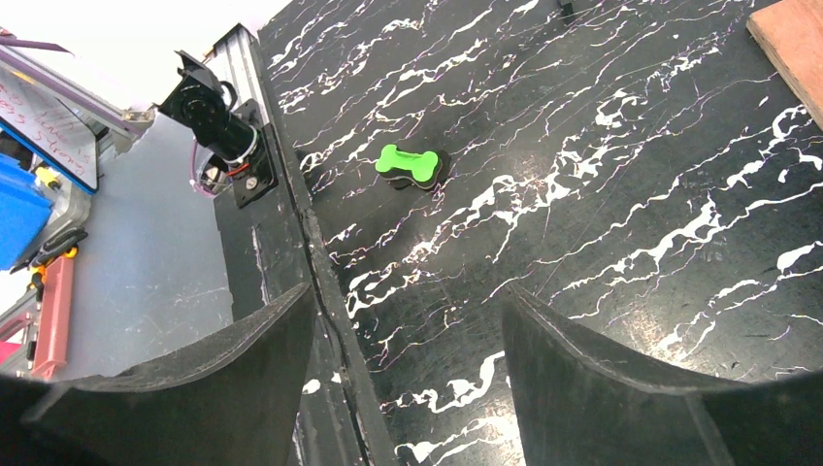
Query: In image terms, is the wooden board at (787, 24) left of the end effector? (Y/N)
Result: N
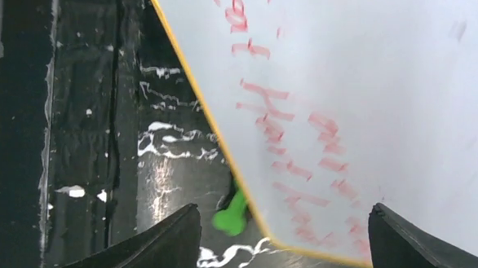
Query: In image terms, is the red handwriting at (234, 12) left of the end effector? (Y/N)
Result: Y
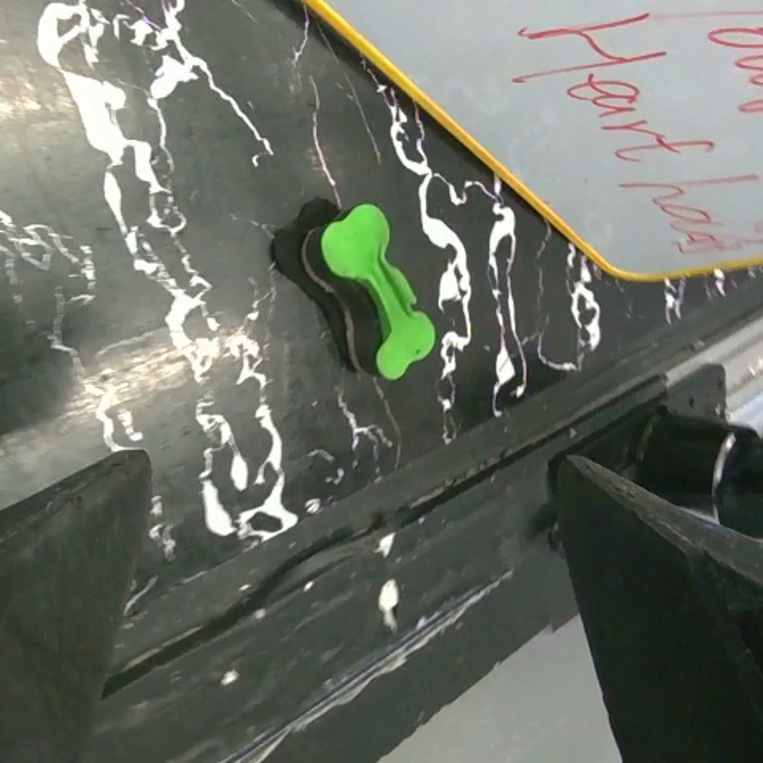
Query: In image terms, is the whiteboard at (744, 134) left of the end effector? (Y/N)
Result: N
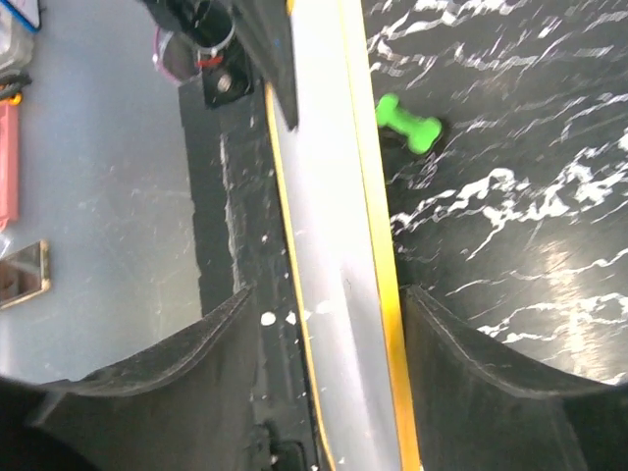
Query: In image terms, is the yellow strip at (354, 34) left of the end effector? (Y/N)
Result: N
